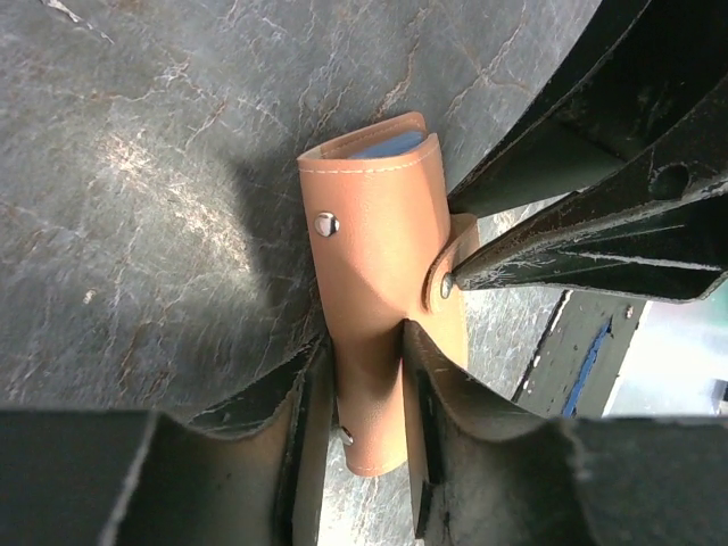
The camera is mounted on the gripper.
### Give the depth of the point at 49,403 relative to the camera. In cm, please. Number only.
10.2

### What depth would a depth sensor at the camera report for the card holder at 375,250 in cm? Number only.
12.4

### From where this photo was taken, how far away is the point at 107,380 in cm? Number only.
11.0

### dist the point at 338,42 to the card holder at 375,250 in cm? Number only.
7.0

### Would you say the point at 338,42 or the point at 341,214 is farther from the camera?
point at 338,42

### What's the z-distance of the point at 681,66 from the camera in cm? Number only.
12.6

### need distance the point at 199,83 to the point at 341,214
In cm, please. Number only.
5.0

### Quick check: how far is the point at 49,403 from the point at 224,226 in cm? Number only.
5.9

